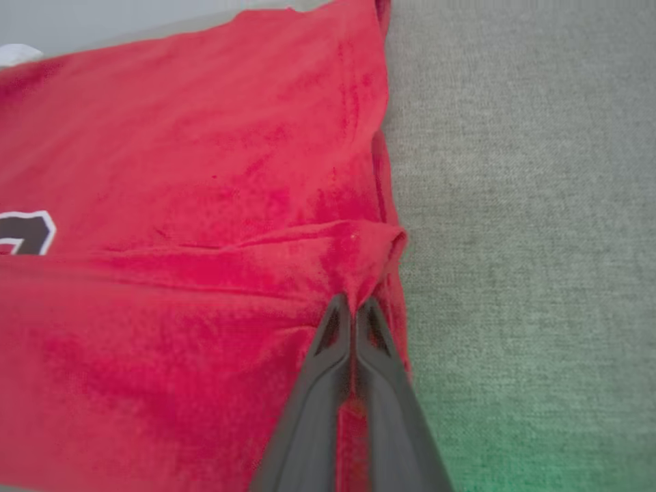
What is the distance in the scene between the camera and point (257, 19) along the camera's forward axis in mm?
189

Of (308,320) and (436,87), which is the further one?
(436,87)

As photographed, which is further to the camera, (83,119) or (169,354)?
(83,119)

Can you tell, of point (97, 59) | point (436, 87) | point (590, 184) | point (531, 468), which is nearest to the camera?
point (531, 468)

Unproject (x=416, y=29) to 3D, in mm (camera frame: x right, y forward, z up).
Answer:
(47, 175, 115)

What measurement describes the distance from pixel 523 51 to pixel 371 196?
0.112 m

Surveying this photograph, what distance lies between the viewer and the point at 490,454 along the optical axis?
0.089m

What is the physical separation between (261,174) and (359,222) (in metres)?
0.050

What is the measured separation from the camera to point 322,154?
13.3 centimetres

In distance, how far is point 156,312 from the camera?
0.115 metres

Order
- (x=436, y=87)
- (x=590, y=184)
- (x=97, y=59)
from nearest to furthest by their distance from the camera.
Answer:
(x=590, y=184) → (x=436, y=87) → (x=97, y=59)

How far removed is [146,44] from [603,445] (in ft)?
0.914

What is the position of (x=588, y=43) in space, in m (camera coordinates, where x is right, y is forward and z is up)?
(0.121, 0.146, 0.095)

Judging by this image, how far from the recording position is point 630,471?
0.260ft

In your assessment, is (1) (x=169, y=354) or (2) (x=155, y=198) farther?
(2) (x=155, y=198)

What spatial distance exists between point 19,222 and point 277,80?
0.132m

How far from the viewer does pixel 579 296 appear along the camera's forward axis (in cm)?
9.9

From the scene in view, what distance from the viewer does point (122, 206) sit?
0.144 meters

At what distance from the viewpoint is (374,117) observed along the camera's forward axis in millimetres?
136

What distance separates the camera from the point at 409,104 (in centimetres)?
14.8

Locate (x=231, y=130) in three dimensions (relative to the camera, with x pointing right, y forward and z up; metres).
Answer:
(-0.041, 0.149, 0.050)

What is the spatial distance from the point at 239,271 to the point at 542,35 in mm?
177

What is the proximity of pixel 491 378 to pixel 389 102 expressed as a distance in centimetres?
11.9
